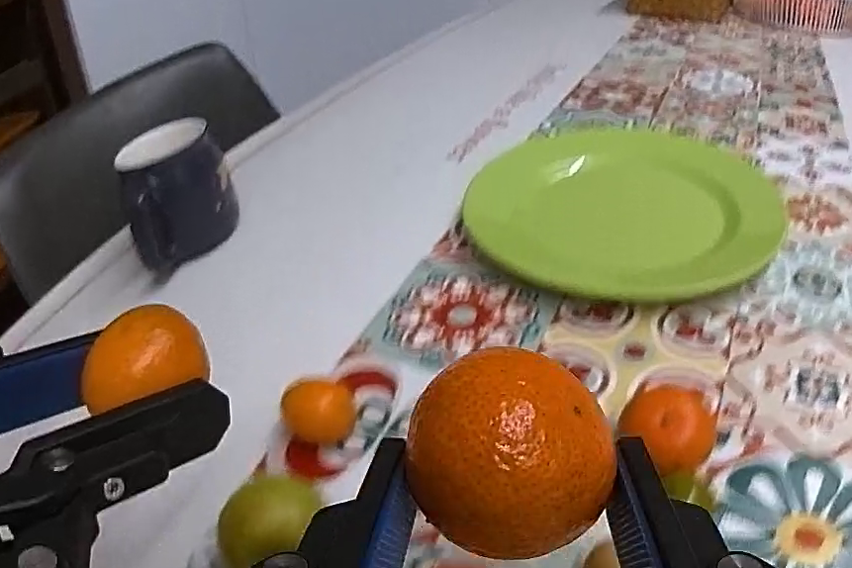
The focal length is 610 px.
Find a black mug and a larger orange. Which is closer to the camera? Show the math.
Black mug: pixel (180, 200), depth ≈ 38.8 cm
Larger orange: pixel (510, 440), depth ≈ 9.8 cm
Comparison: 9.8 < 38.8
Closer: larger orange
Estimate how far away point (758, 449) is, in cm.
25.9
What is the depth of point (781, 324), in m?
0.323
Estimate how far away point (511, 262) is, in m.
0.350
